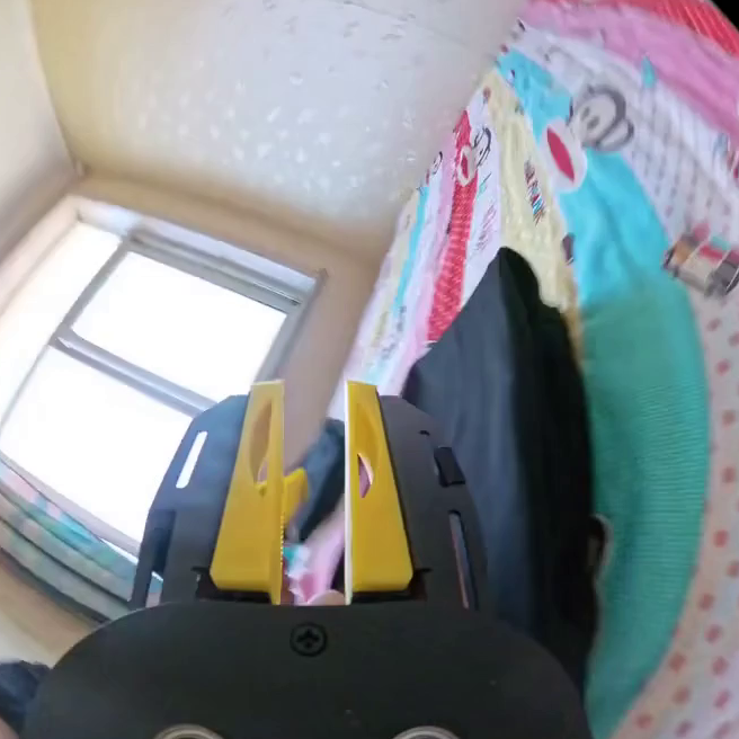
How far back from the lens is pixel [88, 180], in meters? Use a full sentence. Pixel [88, 180] lies at roughly 1.38 meters from the camera.
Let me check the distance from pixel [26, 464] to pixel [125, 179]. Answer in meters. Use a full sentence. The real-world distance between pixel [26, 464] and pixel [125, 179] is approximately 1.86 meters.
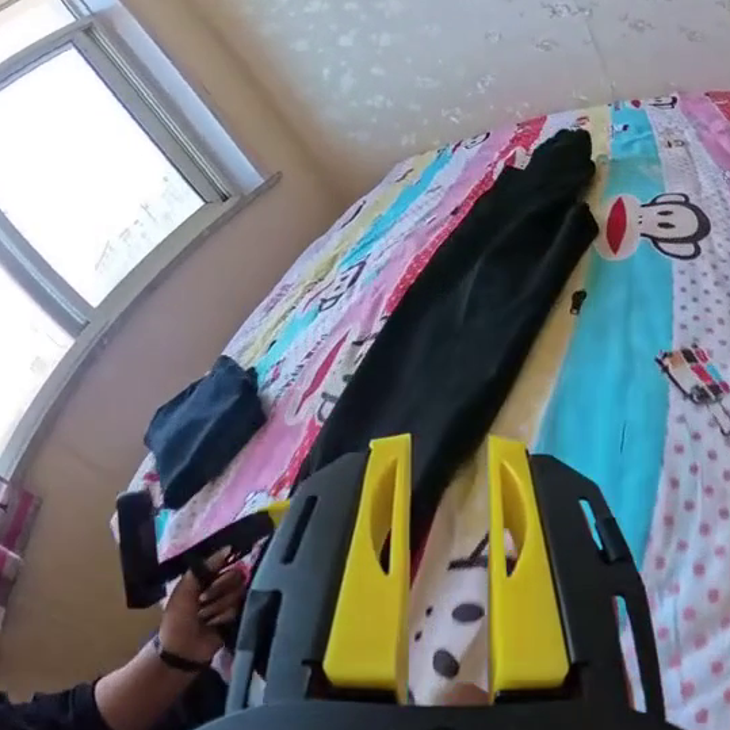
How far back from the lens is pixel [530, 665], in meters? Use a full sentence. Pixel [530, 665] lies at roughly 0.05 meters from the camera.
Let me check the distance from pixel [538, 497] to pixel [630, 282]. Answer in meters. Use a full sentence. The real-world distance between pixel [538, 497] and pixel [630, 282] is approximately 0.38 meters.
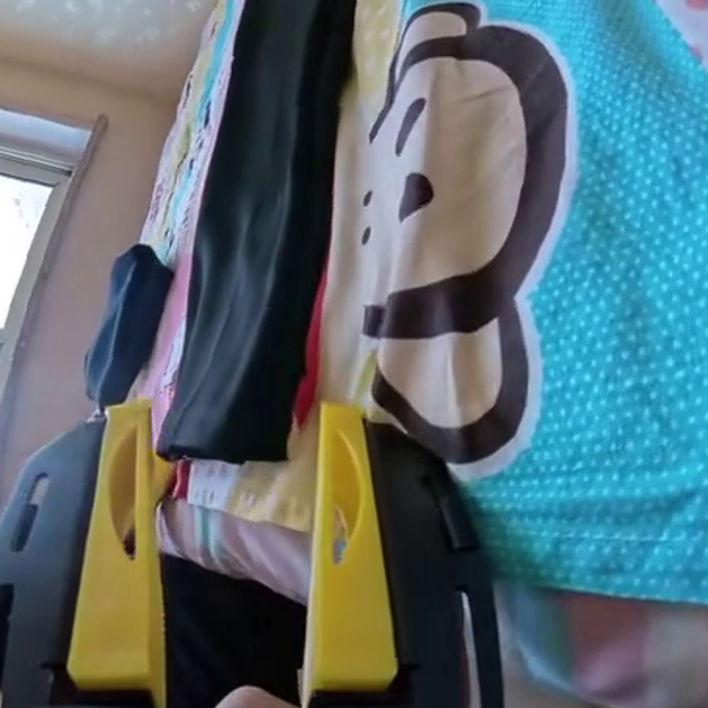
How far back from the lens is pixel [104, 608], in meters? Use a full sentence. Pixel [104, 608] lies at roughly 0.05 meters from the camera.
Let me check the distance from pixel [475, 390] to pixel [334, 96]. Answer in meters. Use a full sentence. The real-world distance between pixel [475, 390] and pixel [334, 96] is approximately 0.21 meters.
